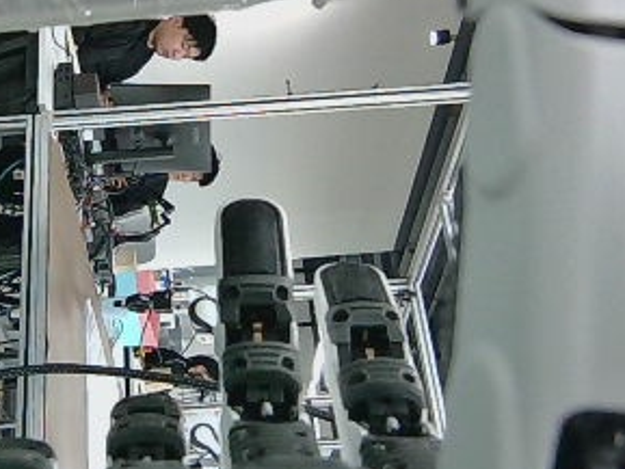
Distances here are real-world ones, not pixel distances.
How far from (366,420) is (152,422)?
4.7 cm

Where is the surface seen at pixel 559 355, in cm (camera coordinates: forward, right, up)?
(8.3, 1.9, -0.9)

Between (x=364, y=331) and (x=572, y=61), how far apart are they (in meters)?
0.16

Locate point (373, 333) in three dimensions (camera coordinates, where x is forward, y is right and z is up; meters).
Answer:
(0.237, 0.014, -0.023)

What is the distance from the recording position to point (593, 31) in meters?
0.09

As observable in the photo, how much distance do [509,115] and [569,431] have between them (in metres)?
0.03

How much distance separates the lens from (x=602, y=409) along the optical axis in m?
0.08

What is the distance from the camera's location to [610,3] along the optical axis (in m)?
0.09

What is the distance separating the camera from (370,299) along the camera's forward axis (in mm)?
244

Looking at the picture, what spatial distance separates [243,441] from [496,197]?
135mm

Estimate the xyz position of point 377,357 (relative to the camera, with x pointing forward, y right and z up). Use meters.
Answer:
(0.230, 0.014, -0.028)

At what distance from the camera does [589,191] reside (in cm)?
8.4

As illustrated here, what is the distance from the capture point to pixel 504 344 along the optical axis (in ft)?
0.28

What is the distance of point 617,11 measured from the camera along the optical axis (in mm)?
86

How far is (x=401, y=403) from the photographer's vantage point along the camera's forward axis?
223 millimetres

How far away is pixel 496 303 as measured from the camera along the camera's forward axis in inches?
3.43

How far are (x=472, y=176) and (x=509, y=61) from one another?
0.034 feet

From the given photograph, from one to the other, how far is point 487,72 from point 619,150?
0.045 ft
